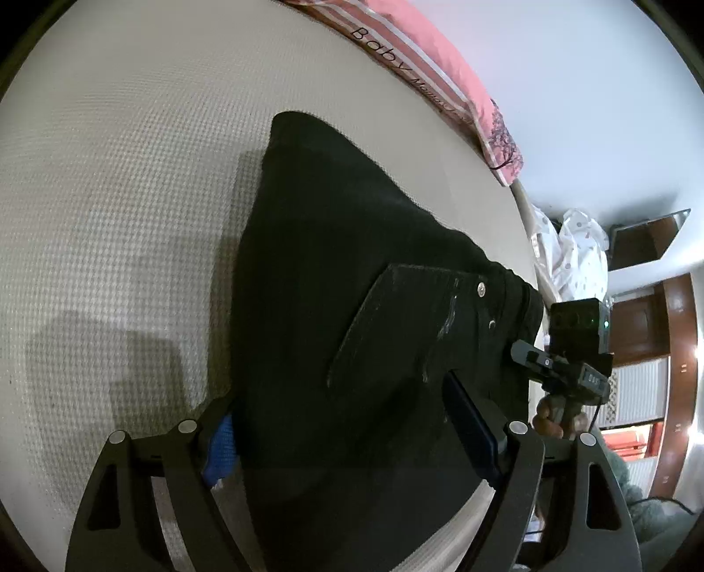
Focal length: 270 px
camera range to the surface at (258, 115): 13.3 cm
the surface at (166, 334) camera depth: 9.2 cm
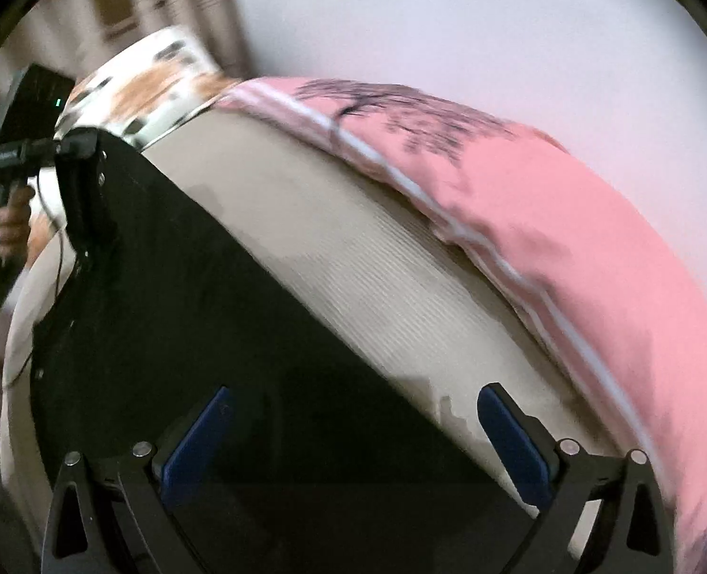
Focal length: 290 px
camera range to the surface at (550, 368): 17.7 cm
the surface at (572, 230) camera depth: 13.6 cm
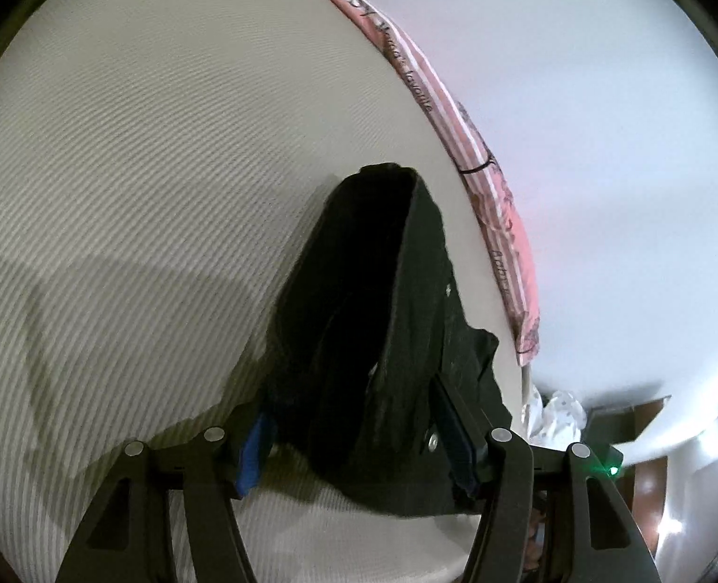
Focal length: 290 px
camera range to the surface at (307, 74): 18.6 cm
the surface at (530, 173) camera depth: 56.7 cm
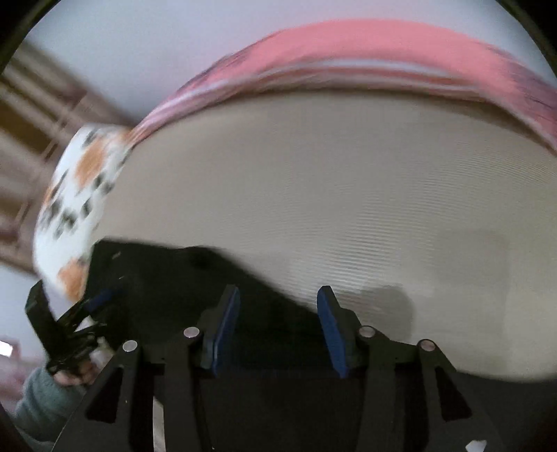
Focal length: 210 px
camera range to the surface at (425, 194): 17.7 cm
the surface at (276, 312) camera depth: 19.1 cm
